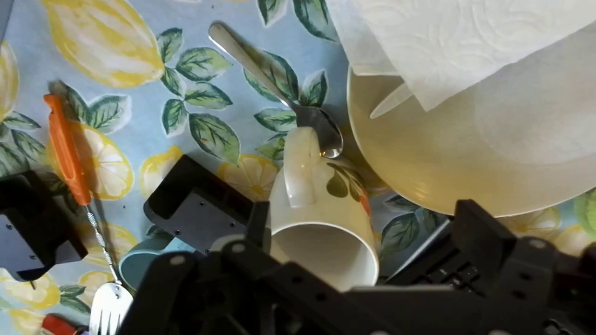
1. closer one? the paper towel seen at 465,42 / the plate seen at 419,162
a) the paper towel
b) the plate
a)
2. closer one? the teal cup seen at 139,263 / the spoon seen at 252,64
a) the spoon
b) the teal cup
a)
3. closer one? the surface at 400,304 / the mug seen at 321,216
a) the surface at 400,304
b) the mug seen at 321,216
a)
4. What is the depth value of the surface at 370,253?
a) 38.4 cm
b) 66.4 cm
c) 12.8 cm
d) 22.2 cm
d)
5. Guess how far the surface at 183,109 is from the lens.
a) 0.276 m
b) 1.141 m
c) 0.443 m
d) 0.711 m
a)
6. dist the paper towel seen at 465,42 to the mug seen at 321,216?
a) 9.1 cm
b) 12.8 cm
b)
